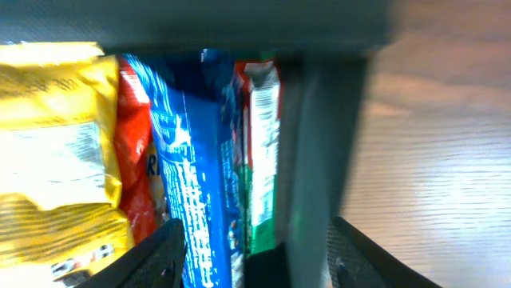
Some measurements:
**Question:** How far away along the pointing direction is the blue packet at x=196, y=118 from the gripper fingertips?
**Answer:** In the gripper's forward direction, the gap from the tips to the blue packet at x=196, y=118 measures 3.8 centimeters.

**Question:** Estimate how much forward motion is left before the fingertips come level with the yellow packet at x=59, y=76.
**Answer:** Ignoring sideways offset, the yellow packet at x=59, y=76 is ahead of the fingertips along the gripper's pointing direction by 2.8 centimeters.

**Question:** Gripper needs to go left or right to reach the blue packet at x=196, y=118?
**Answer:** Horizontally, the blue packet at x=196, y=118 is offset from the gripper to the left.

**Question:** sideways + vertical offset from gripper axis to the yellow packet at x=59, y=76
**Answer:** The alignment correction needed for the yellow packet at x=59, y=76 in the gripper's frame is 7.5 centimeters to the left and 5.3 centimeters up.

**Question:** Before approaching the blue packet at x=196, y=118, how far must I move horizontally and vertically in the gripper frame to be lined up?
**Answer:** The sideways and vertical offset from the gripper's axis to the blue packet at x=196, y=118 is 2.6 centimeters to the left and 3.3 centimeters up.

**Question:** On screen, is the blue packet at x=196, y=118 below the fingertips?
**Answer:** No.

